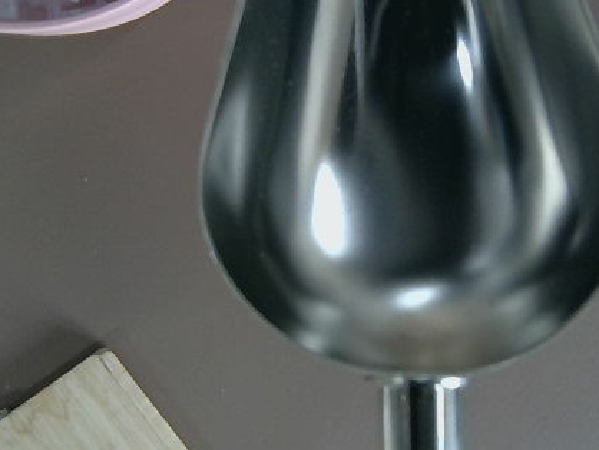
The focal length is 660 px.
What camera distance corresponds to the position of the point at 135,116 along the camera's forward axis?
0.36 m

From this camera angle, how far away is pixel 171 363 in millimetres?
367

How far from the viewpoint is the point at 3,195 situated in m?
0.37

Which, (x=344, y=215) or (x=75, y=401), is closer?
(x=344, y=215)

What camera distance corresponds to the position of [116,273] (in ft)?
1.20

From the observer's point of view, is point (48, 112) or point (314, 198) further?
point (48, 112)

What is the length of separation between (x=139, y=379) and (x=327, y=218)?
27.5cm

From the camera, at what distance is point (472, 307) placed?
0.12 metres

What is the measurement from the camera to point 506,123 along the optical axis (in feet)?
0.40

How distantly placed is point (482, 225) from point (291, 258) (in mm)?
37

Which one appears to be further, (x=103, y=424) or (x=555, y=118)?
(x=103, y=424)

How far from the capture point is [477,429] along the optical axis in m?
0.36

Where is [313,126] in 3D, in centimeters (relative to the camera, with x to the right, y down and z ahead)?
(0.3, -1.8, 12.5)

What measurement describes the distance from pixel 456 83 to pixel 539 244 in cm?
3.5

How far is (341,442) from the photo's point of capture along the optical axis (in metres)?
0.36

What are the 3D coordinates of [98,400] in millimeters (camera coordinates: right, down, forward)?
(-104, 91, 353)

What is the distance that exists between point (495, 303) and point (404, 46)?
0.165ft

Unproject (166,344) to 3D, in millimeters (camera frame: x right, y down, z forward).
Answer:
(-72, 65, 367)

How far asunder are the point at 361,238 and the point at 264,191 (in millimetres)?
22

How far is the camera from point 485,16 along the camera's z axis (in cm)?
12.1

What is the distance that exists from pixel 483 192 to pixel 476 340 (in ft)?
0.09
